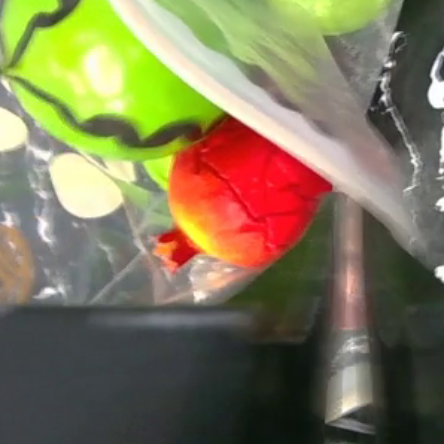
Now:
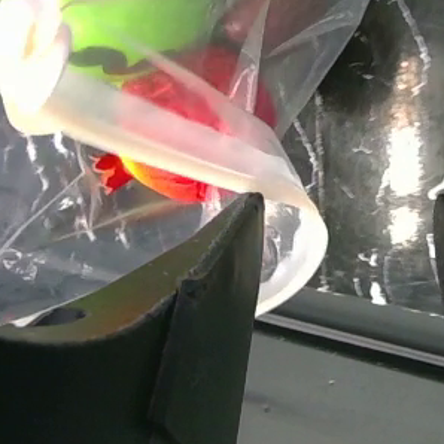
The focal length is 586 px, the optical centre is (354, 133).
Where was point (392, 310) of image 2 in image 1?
hidden
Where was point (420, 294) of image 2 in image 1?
hidden
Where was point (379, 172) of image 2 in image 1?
hidden
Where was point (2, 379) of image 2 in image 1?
on the gripper
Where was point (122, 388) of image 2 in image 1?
on the gripper
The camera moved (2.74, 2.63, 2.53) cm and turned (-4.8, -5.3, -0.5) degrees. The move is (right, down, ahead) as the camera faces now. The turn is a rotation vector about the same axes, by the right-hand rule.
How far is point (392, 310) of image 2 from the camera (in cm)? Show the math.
Match in image 1: hidden, so can't triangulate
Depth by eye ~ 33.1 cm
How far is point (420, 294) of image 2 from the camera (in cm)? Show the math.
Match in image 1: hidden, so can't triangulate
Depth by eye ~ 31.8 cm
